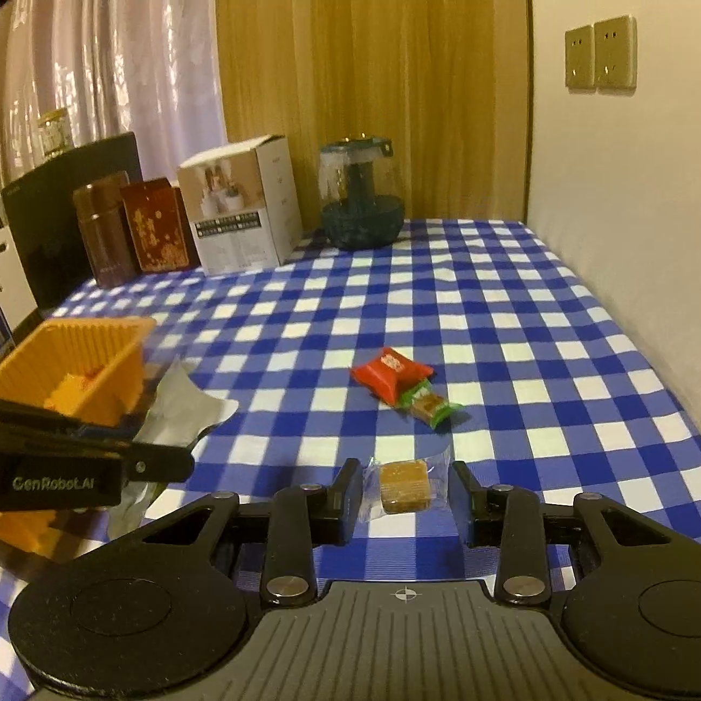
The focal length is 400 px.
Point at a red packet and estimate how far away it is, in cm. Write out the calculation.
Location: (389, 373)
Edges: (378, 356), (407, 390)
Apparent size = √((407 - 378)² + (390 - 356)²) = 45 px
Real size ≈ 3.5 cm
Depth = focal length × real size / apparent size = 400 × 3.5 / 45 = 31.1 cm
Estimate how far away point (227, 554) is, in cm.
7.0
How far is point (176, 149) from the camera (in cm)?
122.0
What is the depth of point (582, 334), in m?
0.380
